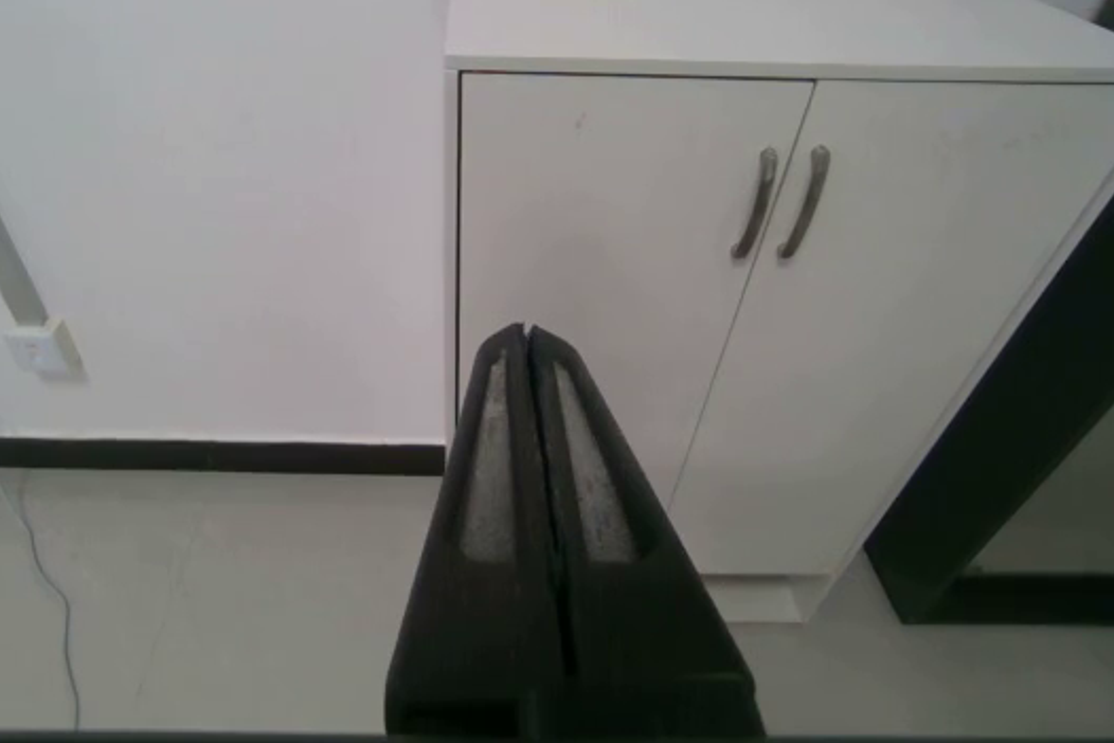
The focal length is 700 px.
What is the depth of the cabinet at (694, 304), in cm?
64.4
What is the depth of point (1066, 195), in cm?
56.5
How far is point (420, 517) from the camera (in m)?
1.13
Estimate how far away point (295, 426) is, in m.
1.17
